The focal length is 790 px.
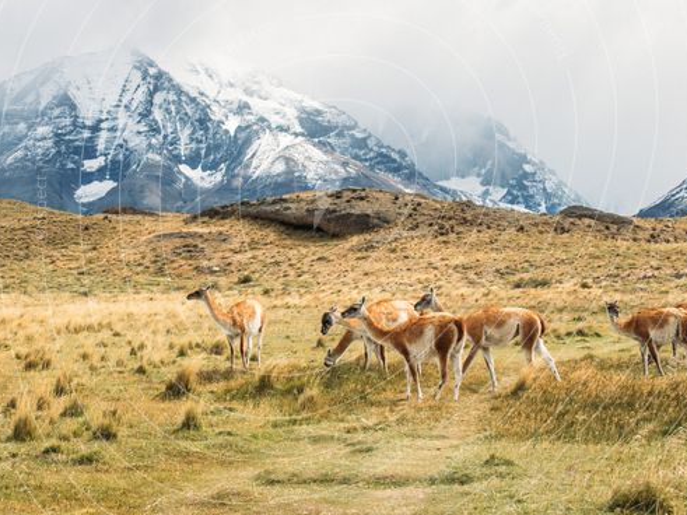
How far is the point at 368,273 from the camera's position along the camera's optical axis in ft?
182

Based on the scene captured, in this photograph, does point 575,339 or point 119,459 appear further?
point 575,339

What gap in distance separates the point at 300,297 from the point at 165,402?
94.7 feet

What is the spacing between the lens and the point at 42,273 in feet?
204

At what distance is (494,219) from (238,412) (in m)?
64.8

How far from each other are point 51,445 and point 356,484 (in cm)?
486

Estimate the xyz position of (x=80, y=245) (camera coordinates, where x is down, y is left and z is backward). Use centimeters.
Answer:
(-111, 2461, -7314)

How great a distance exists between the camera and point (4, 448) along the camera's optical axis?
11.6 meters

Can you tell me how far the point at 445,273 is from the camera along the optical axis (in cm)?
5147

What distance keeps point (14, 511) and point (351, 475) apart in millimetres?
4026

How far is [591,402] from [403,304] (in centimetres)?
707

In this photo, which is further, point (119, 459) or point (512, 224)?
point (512, 224)

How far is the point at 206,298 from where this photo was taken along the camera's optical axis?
20641 mm

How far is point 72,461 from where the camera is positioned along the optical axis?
1107 centimetres

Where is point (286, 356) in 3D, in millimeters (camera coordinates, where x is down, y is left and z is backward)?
(2710, 1583, -21745)

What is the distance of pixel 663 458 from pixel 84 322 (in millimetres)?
24747

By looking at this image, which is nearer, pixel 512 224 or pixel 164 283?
pixel 164 283

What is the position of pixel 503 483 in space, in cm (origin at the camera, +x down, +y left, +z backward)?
(269, -190, -952)

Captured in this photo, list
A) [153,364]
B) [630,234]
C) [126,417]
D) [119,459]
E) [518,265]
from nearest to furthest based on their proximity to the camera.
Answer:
1. [119,459]
2. [126,417]
3. [153,364]
4. [518,265]
5. [630,234]

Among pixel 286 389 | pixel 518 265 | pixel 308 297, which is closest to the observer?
pixel 286 389

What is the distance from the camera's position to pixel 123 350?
23662 mm

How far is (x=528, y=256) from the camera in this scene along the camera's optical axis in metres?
55.5

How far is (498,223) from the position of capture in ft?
246
